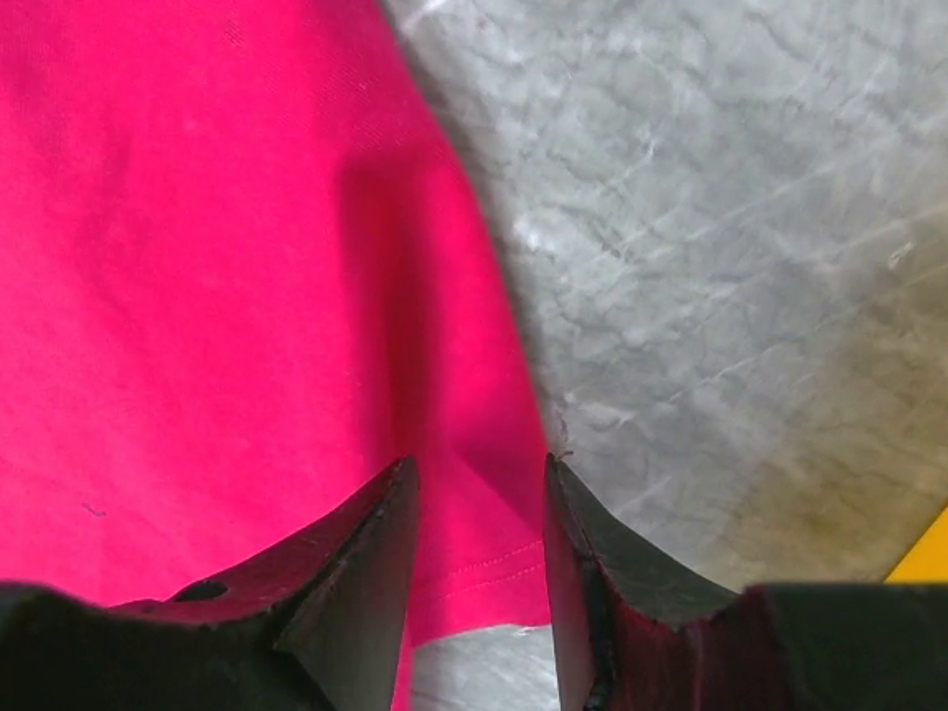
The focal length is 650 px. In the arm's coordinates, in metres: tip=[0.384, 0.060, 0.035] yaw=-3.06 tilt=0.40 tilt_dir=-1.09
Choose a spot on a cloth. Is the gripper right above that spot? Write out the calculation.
Cloth: pixel (233, 301)
Spot straight below the gripper: (494, 425)
Offset right in the image ≈ -0.066 m
Offset up in the image ≈ 0.029 m
Image right, in the arm's axes = (cos(yaw), sin(yaw)) = (cos(-3.06), sin(-3.06)) = (-0.997, -0.082)
Image up, in the arm's axes = (-sin(yaw), cos(yaw)) = (0.082, -0.997)
Move = offset right × image right + offset up × image up = -0.066 × (-0.997, -0.082) + 0.029 × (0.082, -0.997) = (0.068, -0.024) m
Goal = tip + move = (0.384, 0.060) + (0.068, -0.024) = (0.452, 0.036) m
Distance to move = √(0.068² + (-0.024)²) = 0.072 m
Lined up (within 0.02 m)? 0.072 ≥ 0.02, so no
